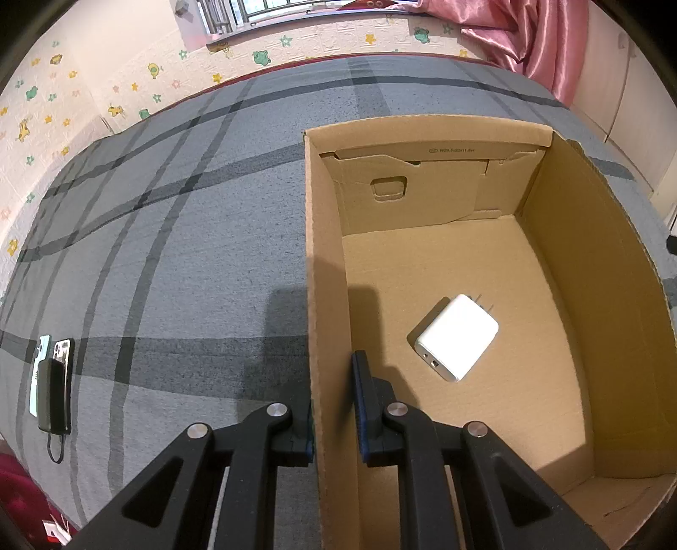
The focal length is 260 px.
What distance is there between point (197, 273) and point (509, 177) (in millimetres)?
323

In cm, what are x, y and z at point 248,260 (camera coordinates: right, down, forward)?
(-8.6, -3.2, 25.0)

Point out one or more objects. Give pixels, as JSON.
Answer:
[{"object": "dark power bank", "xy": [53, 391]}]

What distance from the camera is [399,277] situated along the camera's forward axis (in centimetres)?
21.4

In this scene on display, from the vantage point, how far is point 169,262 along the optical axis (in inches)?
10.55

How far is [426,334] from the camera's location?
0.163m

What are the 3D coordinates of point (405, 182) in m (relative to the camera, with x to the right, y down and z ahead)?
(0.057, -0.089, 0.190)

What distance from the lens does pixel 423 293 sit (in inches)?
8.05

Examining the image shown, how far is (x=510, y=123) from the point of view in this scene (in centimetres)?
13.4

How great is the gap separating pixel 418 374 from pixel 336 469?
0.114 m

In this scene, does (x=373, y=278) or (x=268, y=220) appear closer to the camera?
(x=373, y=278)

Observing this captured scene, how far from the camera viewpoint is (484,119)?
0.446 ft

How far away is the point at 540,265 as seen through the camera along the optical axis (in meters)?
0.192

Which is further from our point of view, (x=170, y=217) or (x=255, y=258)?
(x=170, y=217)

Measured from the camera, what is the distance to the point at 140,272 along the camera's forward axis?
0.269 meters

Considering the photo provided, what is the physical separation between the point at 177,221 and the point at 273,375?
260 mm

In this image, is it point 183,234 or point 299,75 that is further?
point 299,75

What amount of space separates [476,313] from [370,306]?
0.082 m
